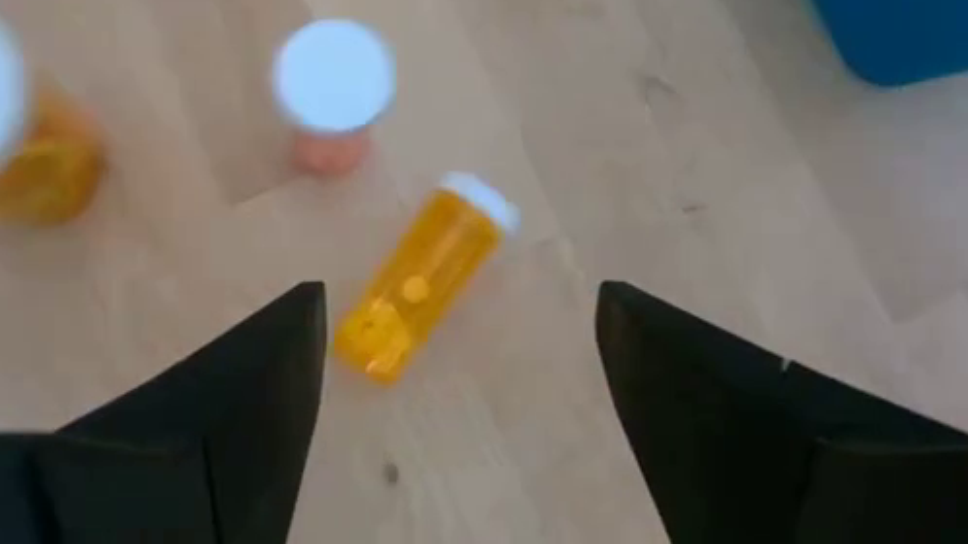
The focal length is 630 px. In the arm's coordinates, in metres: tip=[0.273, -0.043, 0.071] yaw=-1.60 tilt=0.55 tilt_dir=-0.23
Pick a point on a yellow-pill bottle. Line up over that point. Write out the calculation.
Yellow-pill bottle: pixel (467, 216)
Spot straight below the gripper: (406, 306)
Gap right in the picture ~ 0.016 m
Gap up in the picture ~ 0.024 m
Picture right, in the arm's axes = (cos(yaw), sin(yaw)) = (cos(-1.60), sin(-1.60)) = (-0.029, -1.000)
Picture up, in the arm's axes = (-sin(yaw), cos(yaw)) = (1.000, -0.029)
Move = gap right * picture right + gap up * picture up = 0.016 * (-0.029, -1.000) + 0.024 * (1.000, -0.029) = (0.024, -0.017) m
New position = tip + move = (0.273, -0.043) + (0.024, -0.017) = (0.297, -0.060) m
Distance to move = sqrt(0.024**2 + (-0.017)**2) = 0.029 m
Lined up already (within 0.02 m)? 0.029 >= 0.02, so no
